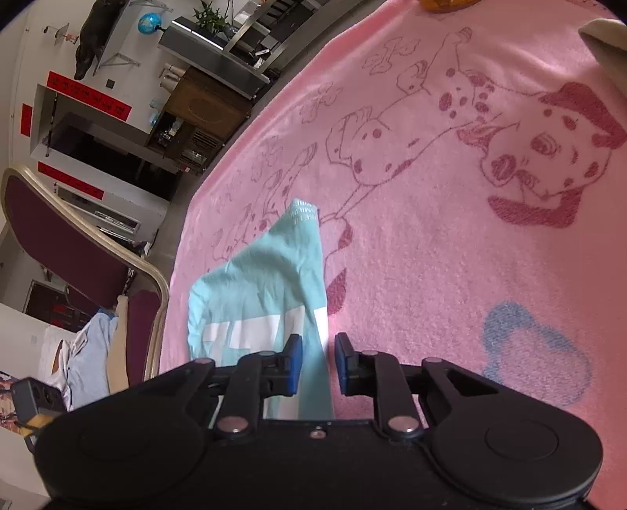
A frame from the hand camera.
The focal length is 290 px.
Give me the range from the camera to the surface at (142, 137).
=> Roughly 243.9 centimetres
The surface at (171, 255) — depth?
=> Roughly 240.7 centimetres
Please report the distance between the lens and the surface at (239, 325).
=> Roughly 22.5 centimetres
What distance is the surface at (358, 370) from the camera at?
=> Roughly 9.7 centimetres
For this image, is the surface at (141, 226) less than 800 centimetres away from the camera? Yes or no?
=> Yes
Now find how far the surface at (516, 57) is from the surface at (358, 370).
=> Roughly 21.7 centimetres
